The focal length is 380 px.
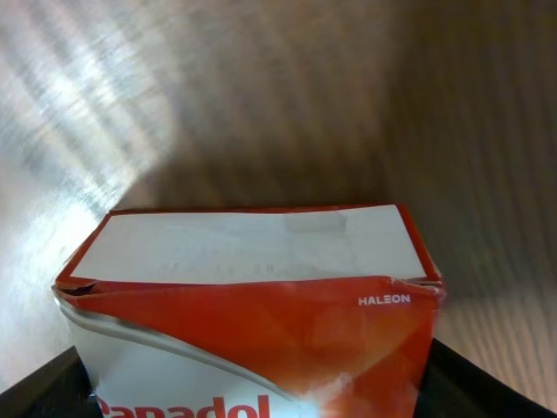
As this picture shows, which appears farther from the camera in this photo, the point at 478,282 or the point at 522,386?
the point at 522,386

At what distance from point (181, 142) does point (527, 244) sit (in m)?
0.089

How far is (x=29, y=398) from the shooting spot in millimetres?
61

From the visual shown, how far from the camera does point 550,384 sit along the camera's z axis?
0.125m

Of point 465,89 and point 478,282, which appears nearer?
point 465,89

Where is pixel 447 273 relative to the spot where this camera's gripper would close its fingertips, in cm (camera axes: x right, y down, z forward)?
(5.3, -1.7, 0.7)

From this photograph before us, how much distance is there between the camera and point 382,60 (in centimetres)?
7.7

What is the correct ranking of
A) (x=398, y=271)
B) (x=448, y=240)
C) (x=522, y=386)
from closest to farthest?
1. (x=398, y=271)
2. (x=448, y=240)
3. (x=522, y=386)

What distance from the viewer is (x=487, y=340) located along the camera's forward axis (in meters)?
0.114

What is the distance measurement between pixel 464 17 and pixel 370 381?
0.232ft

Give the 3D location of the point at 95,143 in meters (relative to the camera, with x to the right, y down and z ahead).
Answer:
(-0.040, -0.014, 0.080)

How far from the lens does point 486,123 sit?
0.085 metres

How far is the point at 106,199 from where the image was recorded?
0.281ft

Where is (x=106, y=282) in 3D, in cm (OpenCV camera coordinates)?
(-3.1, 1.3, 6.5)

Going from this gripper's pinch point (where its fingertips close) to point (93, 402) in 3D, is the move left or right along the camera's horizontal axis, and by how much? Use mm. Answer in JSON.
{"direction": "left", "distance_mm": 29}

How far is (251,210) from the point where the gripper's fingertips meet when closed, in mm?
35

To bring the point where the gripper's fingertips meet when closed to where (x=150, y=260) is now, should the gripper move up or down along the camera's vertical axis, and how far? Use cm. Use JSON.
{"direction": "up", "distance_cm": 2.4}

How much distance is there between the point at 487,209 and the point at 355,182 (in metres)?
0.034

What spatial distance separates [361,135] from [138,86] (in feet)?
0.158

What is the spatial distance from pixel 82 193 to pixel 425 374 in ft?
0.270

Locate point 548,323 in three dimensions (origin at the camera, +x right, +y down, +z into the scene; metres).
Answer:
(0.077, 0.033, 0.113)

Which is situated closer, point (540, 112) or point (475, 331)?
point (540, 112)

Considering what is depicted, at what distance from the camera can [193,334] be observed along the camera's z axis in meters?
0.065

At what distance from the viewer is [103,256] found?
71mm

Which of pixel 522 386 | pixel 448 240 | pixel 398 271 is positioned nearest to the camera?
pixel 398 271

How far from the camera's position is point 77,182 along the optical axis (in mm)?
83
